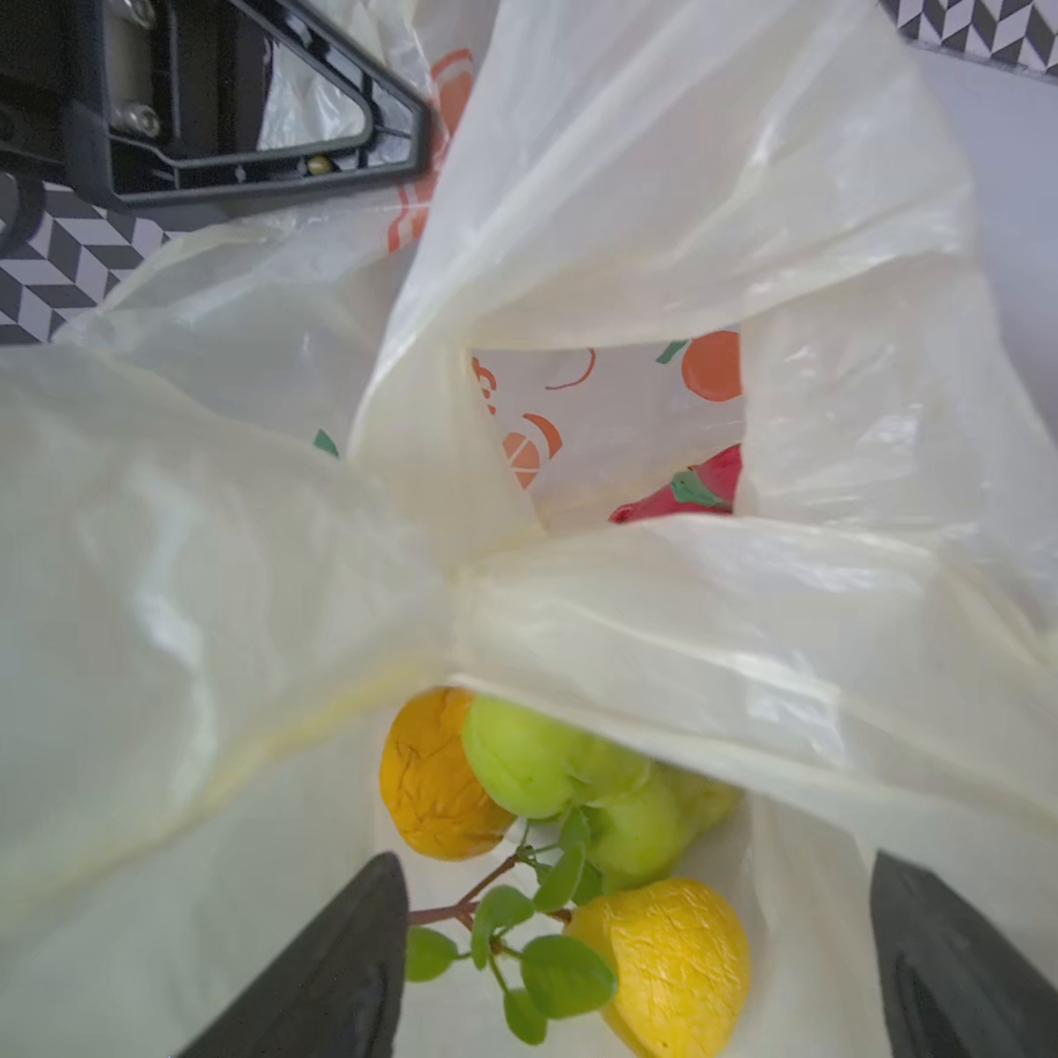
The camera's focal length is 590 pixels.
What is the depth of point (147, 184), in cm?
14.0
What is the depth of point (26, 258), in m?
0.468
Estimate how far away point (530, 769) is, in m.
0.194
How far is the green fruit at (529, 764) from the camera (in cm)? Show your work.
Real span ≈ 5.7 cm
Opposite edges: (463, 739), (612, 796)
Apparent span = sqrt((612 - 463)^2 + (796 - 739)^2) = 160 px
Distance from the camera = focal length * real span / apparent span = 590 * 5.7 / 160 = 21.0 cm
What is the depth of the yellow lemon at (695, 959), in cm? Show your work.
Real span ≈ 5.0 cm
Opposite edges: (617, 995), (746, 937)
Apparent span = sqrt((746 - 617)^2 + (995 - 937)^2) = 141 px
Distance from the camera = focal length * real span / apparent span = 590 * 5.0 / 141 = 20.9 cm
